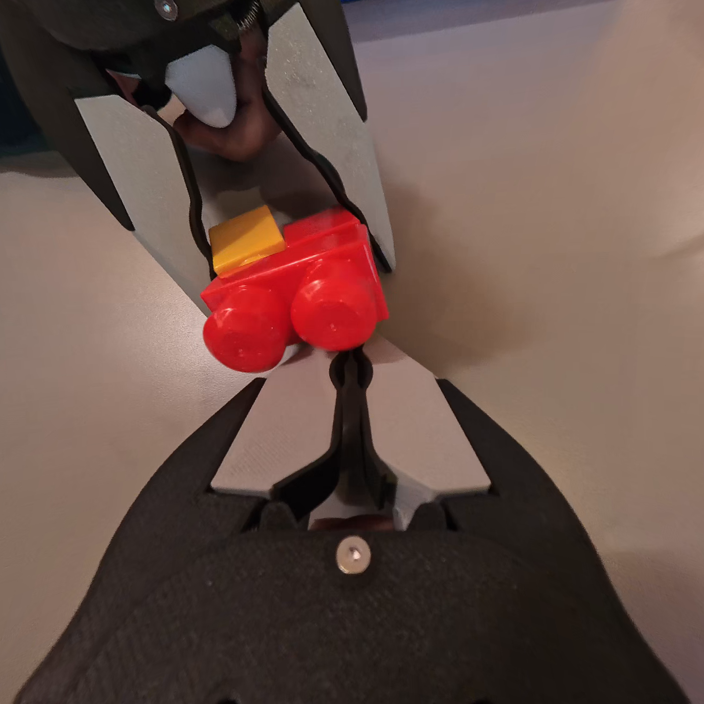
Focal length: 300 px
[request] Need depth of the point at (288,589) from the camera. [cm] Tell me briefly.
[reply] Looks like 4.6 cm.
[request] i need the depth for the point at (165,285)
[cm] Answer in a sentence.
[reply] The point at (165,285) sits about 17.3 cm away.
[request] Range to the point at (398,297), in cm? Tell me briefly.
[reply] Depth: 15.8 cm.
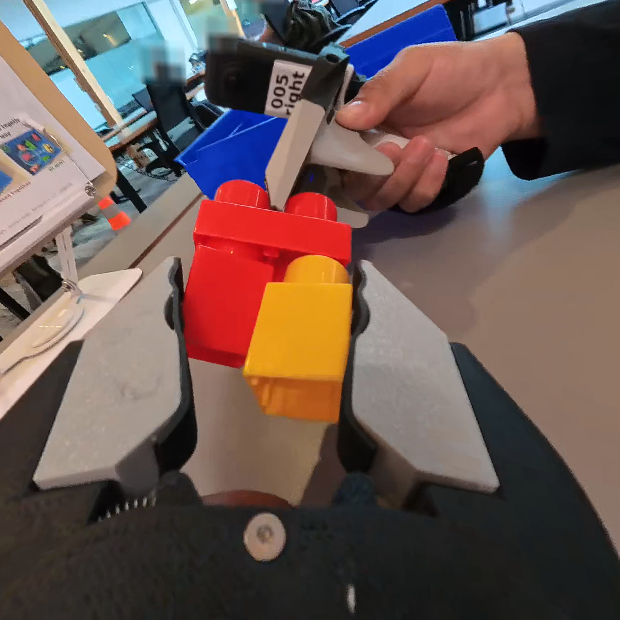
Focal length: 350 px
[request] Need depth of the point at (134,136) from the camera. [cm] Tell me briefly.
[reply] Looks like 242.6 cm.
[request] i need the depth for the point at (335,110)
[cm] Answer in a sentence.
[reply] The point at (335,110) sits about 20.8 cm away.
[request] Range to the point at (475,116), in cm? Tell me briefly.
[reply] Depth: 23.4 cm.
